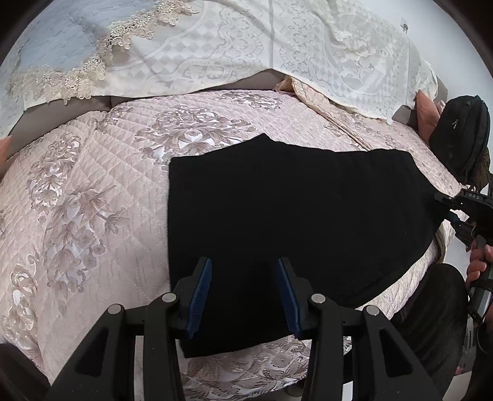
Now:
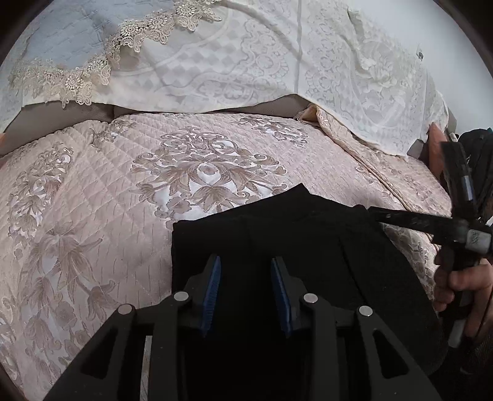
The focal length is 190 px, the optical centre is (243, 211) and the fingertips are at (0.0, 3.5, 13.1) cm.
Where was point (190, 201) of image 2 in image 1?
[179, 153]
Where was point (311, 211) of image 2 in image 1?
[274, 154]
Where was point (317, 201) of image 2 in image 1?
[278, 145]
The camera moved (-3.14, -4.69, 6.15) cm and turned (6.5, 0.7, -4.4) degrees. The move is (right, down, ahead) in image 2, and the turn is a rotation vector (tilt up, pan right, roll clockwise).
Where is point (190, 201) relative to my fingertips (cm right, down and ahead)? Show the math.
Same point in image 1: (179, 153)
Lens distortion: too large to triangulate
Estimated depth ≈ 18.4 cm
Right of the camera ≈ -5.3 cm
Down from the camera ≈ -1.1 cm
From the fingertips = (right, down, depth) - fingertips = (-5.3, -1.1, 18.4) - (0.0, 3.5, 13.1) = (-5.3, -4.6, 5.3) cm
Between the fingers? no
